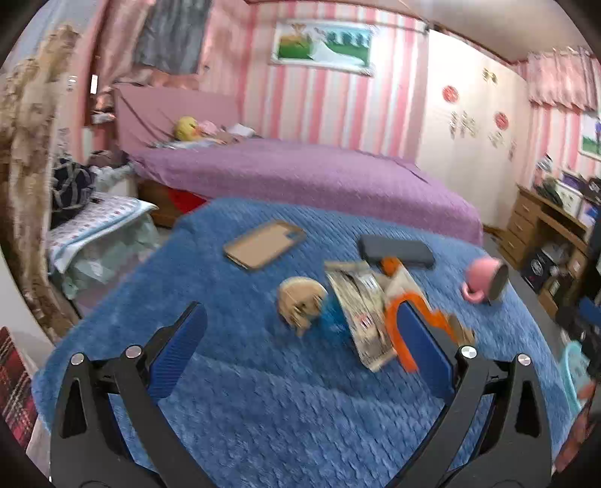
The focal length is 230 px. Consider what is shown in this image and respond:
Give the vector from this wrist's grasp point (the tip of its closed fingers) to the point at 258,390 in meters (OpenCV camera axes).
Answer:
(-0.037, 0.101, 0.043)

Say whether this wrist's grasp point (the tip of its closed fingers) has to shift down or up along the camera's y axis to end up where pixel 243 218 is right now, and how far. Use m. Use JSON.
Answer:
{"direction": "up", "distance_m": 0.076}

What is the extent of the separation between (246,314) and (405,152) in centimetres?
287.0

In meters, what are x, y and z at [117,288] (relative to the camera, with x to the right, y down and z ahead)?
(-0.258, 0.069, 0.247)

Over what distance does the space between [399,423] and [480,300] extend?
0.288 m

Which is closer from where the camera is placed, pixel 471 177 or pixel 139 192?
pixel 139 192

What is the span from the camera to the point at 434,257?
16.85 inches

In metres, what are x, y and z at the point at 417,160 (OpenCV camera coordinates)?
(1.217, -0.815, 2.096)

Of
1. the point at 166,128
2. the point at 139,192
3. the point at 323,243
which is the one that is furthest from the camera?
the point at 166,128

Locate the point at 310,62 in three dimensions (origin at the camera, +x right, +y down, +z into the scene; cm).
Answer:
(12.4, -222.0, 229.4)

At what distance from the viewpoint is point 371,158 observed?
2008mm

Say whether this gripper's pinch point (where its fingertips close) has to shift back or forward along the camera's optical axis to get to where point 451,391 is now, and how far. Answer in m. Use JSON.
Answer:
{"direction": "back", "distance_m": 0.079}

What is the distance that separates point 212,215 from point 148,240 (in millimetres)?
376

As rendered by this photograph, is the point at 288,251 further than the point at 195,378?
Yes

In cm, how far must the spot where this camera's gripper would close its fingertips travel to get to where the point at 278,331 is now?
13.9

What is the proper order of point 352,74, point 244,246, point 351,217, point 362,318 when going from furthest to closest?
point 352,74, point 351,217, point 244,246, point 362,318

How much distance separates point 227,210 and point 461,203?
3.741 feet

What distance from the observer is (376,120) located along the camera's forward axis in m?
2.514

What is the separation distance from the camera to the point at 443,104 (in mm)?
1760

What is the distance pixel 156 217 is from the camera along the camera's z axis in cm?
125.8

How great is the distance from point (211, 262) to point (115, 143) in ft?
4.805

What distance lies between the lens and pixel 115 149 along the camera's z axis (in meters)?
1.048

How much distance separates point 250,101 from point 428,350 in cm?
326.6

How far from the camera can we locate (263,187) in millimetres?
1069

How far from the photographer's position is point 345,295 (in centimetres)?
23.5

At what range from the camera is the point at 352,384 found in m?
0.195

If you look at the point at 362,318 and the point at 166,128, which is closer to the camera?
the point at 362,318
